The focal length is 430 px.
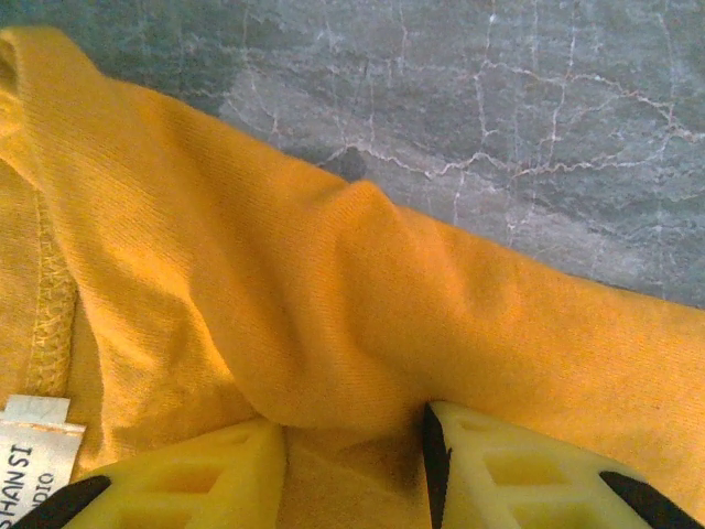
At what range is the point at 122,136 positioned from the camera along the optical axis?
72 millimetres

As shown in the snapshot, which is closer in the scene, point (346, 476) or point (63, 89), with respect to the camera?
point (63, 89)

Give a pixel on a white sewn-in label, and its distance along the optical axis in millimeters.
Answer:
(33, 446), 91 millimeters

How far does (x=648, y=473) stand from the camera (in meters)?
0.104

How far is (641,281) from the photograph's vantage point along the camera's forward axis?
0.335 ft

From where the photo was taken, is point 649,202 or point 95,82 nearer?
point 95,82

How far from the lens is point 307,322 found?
0.082 meters

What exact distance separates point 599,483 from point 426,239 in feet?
0.160

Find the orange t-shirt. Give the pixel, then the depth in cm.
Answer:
(332, 287), 8.3 cm

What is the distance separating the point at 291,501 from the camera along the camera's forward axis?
94 mm

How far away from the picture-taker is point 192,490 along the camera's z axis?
0.223 feet

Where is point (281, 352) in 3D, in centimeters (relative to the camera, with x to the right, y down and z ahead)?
(-1.2, 1.6, 8.2)

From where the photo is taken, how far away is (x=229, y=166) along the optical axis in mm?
79

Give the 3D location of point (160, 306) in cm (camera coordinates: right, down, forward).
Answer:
(-3.4, 0.8, 7.9)

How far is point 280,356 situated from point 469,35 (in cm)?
7.5

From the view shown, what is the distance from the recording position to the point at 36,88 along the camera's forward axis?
70 millimetres

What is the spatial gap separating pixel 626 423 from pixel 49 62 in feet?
0.449
